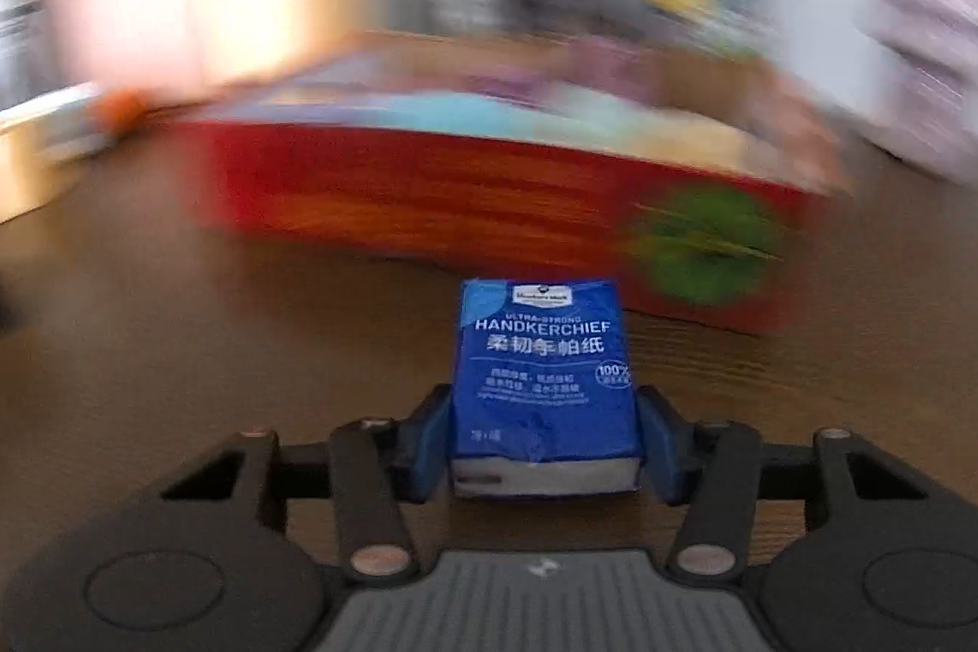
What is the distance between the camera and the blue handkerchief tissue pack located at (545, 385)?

around 13.1 centimeters

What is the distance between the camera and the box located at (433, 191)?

around 22.8 centimeters

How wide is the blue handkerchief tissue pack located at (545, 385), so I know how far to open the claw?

around 4.4 centimeters

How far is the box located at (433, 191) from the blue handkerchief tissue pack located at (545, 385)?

around 12.4 centimeters

